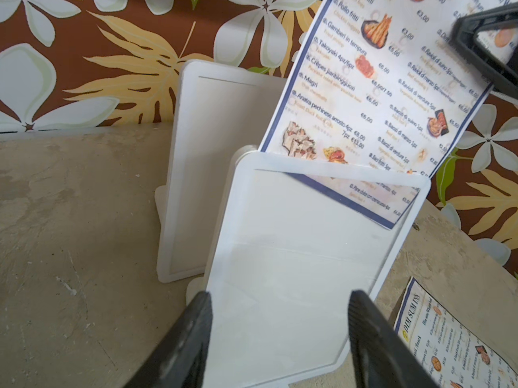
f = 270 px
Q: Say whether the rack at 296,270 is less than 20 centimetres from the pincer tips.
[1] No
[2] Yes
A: 2
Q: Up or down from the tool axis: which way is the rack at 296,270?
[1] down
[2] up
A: 1
